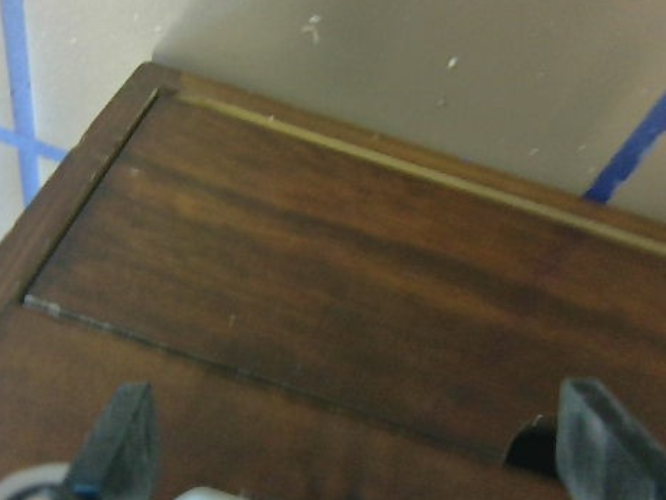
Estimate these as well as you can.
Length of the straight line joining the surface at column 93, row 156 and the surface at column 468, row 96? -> About 132 mm
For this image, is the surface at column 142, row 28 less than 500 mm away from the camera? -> Yes
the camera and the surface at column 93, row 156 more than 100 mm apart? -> Yes
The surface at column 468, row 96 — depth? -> About 242 mm
